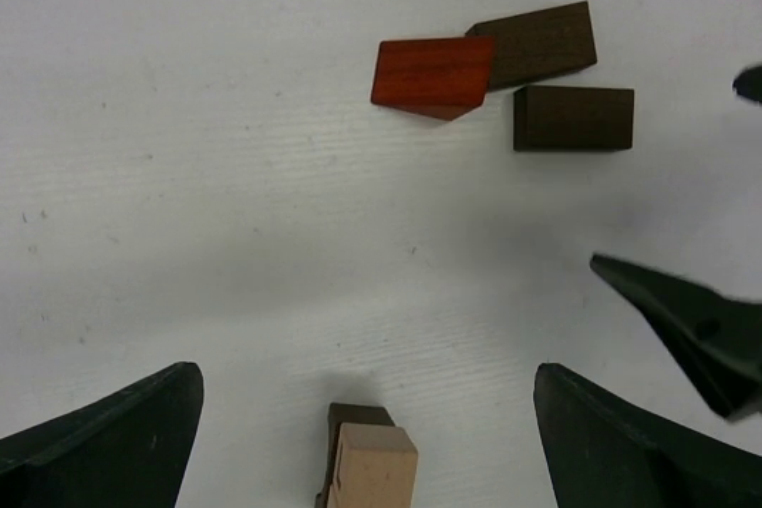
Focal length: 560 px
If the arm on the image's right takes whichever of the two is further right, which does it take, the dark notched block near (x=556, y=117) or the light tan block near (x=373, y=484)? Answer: the dark notched block
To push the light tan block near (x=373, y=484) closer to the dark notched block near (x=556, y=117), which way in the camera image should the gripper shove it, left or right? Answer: right
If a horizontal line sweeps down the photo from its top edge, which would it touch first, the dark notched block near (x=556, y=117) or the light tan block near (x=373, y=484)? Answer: the dark notched block
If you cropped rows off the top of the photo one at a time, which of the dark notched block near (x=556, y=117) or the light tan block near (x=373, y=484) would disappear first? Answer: the dark notched block
